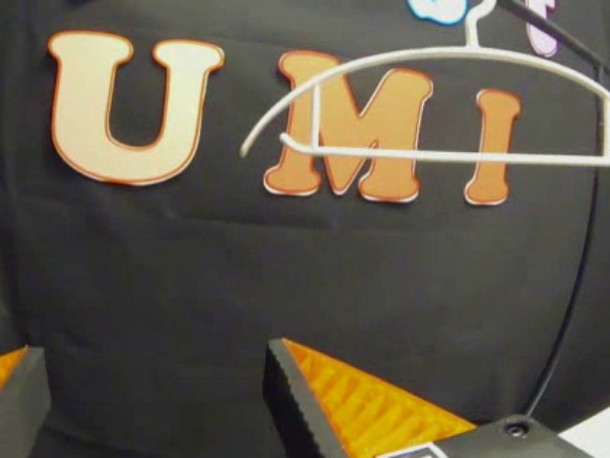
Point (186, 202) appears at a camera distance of 86.0cm.
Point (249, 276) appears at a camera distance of 93.1cm.
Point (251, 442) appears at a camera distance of 106.0cm.
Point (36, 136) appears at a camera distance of 76.4cm.
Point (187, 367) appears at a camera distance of 95.4cm.
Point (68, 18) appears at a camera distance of 72.3cm.
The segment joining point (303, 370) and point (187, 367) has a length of 89.7cm.
